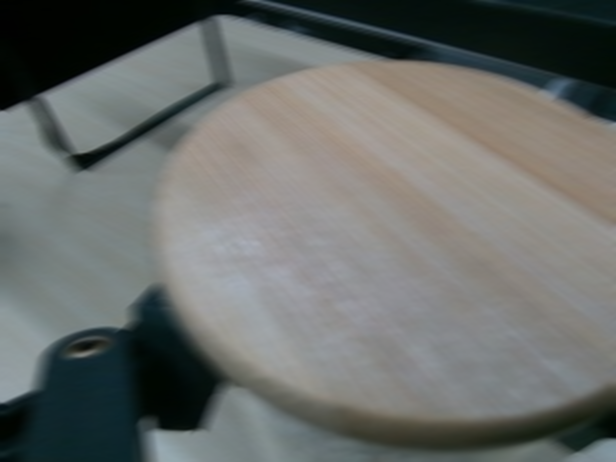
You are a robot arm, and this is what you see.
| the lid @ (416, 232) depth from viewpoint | 6.5 centimetres. |
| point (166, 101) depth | 50.5 centimetres. |
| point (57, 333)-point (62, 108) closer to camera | Point (57, 333). |
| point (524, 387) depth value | 4.9 centimetres. |
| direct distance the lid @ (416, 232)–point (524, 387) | 2.7 centimetres. |
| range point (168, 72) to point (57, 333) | 37.4 centimetres. |
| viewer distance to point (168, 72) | 55.4 centimetres. |
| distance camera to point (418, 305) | 5.7 centimetres. |
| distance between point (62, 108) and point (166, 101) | 11.8 centimetres. |
